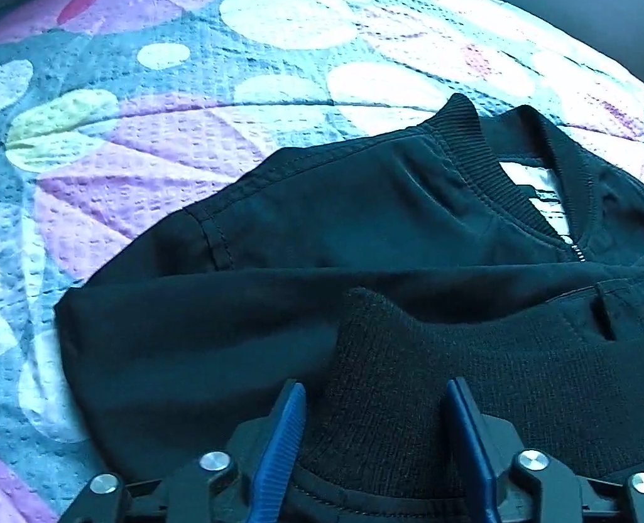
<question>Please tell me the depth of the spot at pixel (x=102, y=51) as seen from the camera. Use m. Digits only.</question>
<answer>0.213</answer>
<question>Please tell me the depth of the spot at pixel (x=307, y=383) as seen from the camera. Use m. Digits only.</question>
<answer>0.125</answer>
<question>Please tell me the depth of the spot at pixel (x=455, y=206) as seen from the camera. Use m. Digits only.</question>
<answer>0.187</answer>
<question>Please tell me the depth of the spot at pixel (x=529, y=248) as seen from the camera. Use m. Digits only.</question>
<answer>0.186</answer>
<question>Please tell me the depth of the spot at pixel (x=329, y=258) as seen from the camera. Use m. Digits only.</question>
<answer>0.157</answer>
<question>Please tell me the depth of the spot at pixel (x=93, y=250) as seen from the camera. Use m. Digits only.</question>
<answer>0.148</answer>
